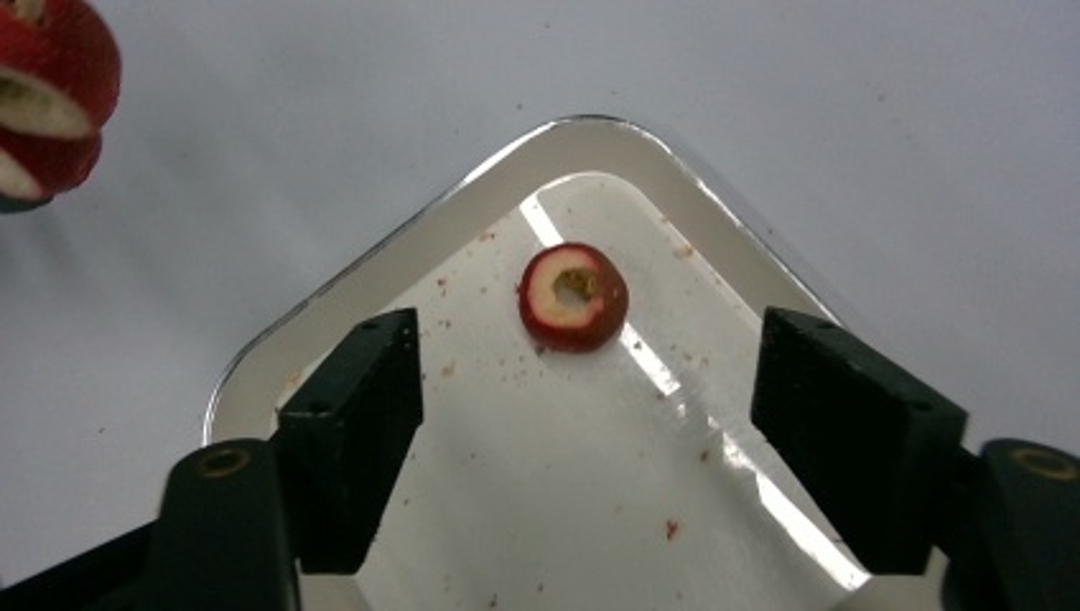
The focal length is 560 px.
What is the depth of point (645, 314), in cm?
15.5
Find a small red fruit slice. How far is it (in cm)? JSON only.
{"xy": [571, 291], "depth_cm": 14.2}
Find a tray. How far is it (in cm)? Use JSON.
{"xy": [597, 492], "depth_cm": 14.4}
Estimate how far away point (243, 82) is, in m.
0.199
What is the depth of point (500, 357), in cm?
15.7
